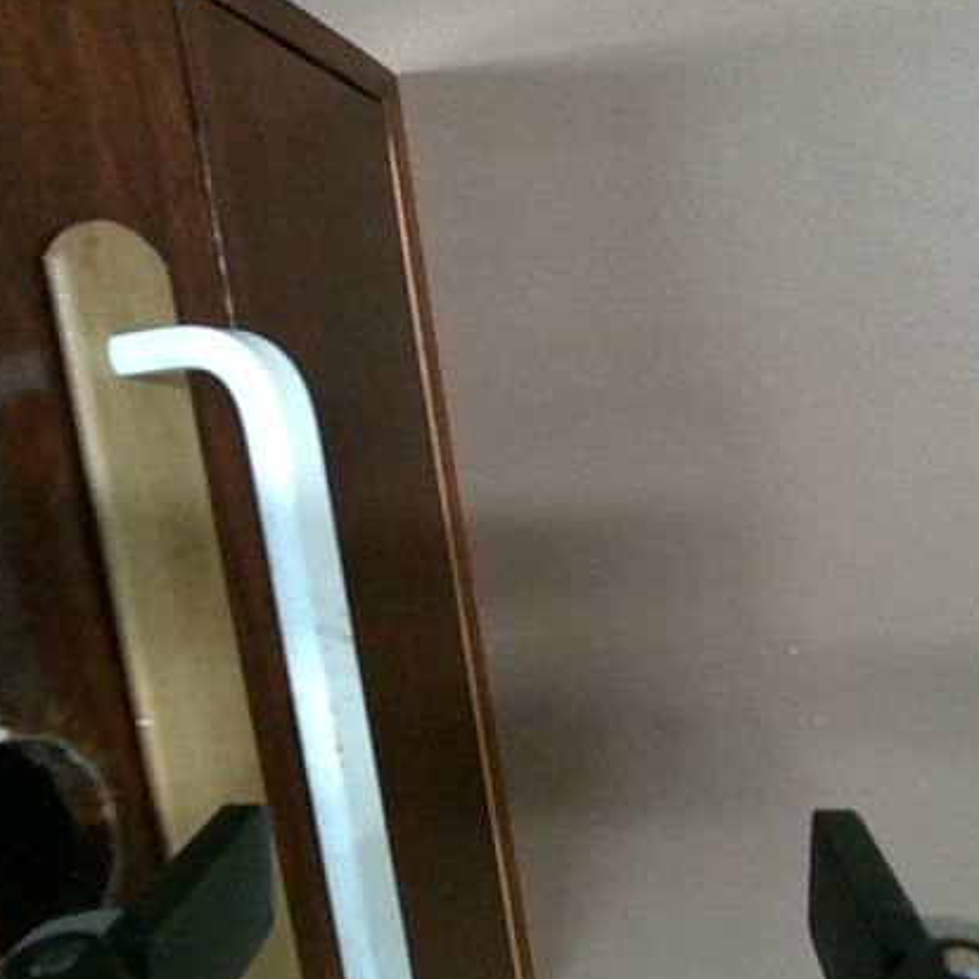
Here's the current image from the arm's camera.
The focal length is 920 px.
**Question:** Find how much the shut drawer at (x=110, y=645) is above or below the end effector axis, per the wrist camera.
A) 4.0 centimeters down
B) 4.0 centimeters up
**Answer:** B

**Question:** how far left-right is the handle at (x=318, y=645) relative to the hand
A) 3.9 centimeters to the left
B) 3.9 centimeters to the right
**Answer:** A

**Question:** What's the range from the camera to the shut drawer at (x=110, y=645)?
A) 8.2 centimeters
B) 15.7 centimeters
C) 4.3 centimeters
**Answer:** B

**Question:** Quick one: lateral offset from the jaws to the shut drawer at (x=110, y=645)?
A) 7.3 centimeters to the left
B) 7.3 centimeters to the right
**Answer:** A

**Question:** For the tool to point directly at the handle at (x=318, y=645), does it move up or down in the camera picture?
A) up
B) down
**Answer:** A

